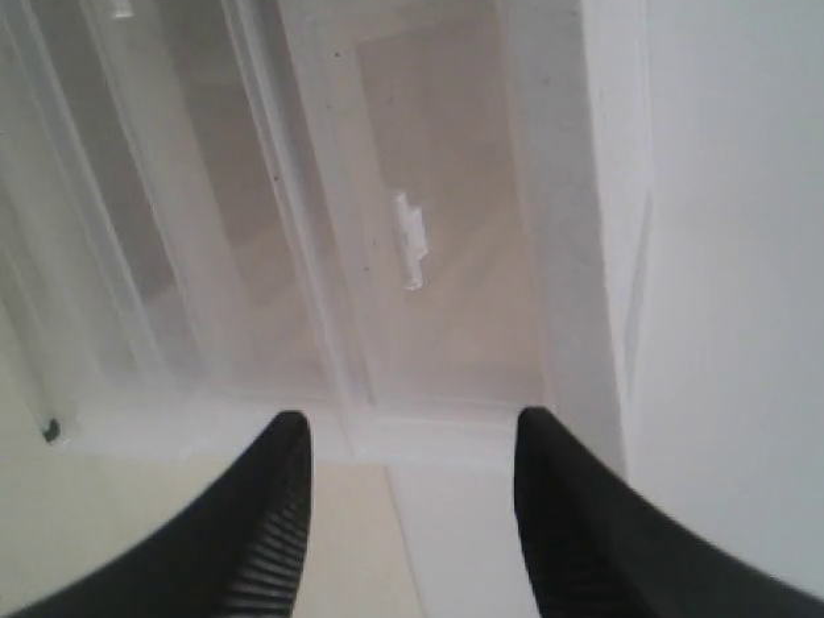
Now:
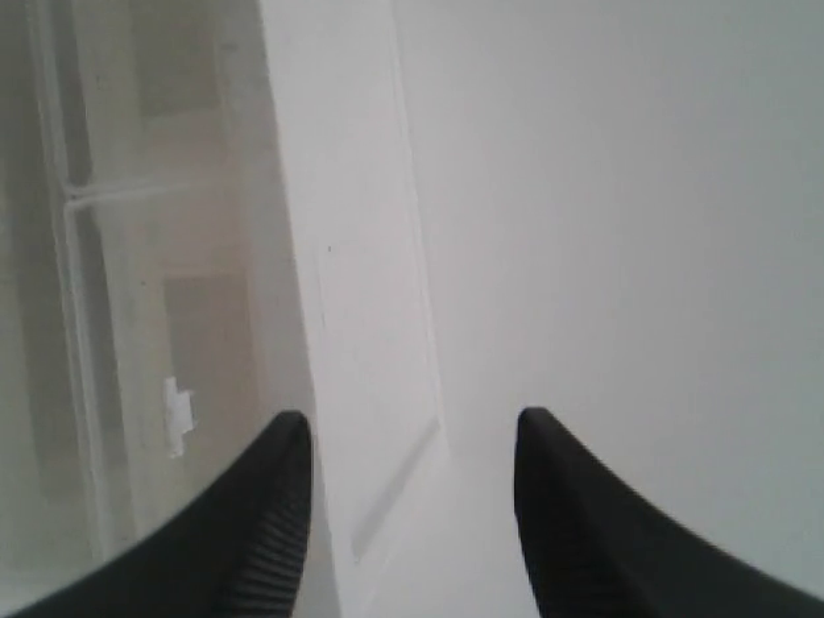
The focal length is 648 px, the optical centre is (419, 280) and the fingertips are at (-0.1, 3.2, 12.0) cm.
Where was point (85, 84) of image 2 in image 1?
out of view
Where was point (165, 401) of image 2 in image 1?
[396, 222]
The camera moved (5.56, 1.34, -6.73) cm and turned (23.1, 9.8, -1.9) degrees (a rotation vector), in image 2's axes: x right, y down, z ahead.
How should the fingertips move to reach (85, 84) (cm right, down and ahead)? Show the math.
Match in image 1: out of view, so can't triangulate
Depth ≈ 25.7 cm
Right of the camera ≈ -13.1 cm
Down from the camera ≈ -7.7 cm
From the fingertips = (right, down, depth) − fingertips = (-13.1, -7.7, 25.7) − (-0.1, 3.2, 12.0) = (-13.0, -10.9, 13.7) cm
Would the fingertips close on that exact spot? no
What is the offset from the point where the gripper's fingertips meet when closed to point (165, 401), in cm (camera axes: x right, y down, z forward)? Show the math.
Match in image 1: (396, 222)
Lens distortion: small
Without the rotation = (396, 222) rotated by (-23.1, -9.8, 1.9) degrees = (275, 490)
Disparity in x = 275 − 165 = 110 px
Pixels from centre = 275 − 419 = -144 px
Depth = (focal length × move right − pixels from centre × move ahead) / disparity = (648 × 5.56 − (-144) × (-6.73)) / 110 = (3602.88 − 969.12) / 110 = 2633.76 / 110 = 23.9 cm
Right of the camera = (x − centre x) × depth / focal length = (165 − 419) × 23.9 / 648 = -9.4 cm
Down from the camera = (y − centre y) × depth / focal length = (401 − 280) × 23.9 / 648 = 4.5 cm
From the fingertips = (right, down, depth) − fingertips = (-9.4, 4.5, 23.9) − (-0.1, 3.2, 12.0) = (-9.3, 1.3, 11.9) cm
Would the fingertips close on that exact spot? no
